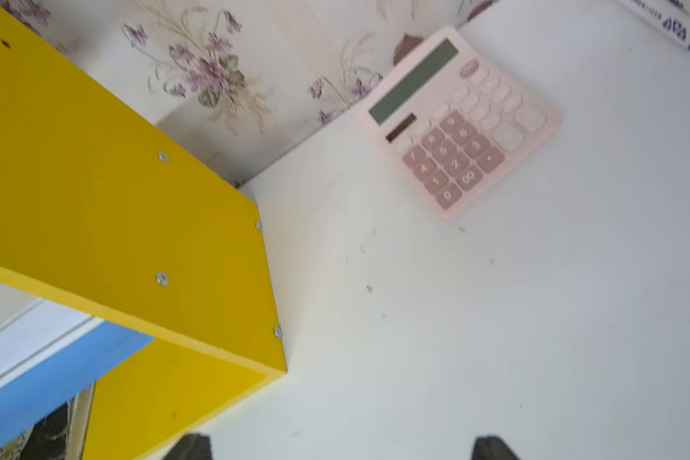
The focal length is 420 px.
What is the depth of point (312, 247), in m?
0.425
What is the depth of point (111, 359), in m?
0.290
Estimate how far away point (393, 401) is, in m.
0.315
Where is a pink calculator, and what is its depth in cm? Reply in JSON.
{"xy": [455, 118], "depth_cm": 37.2}
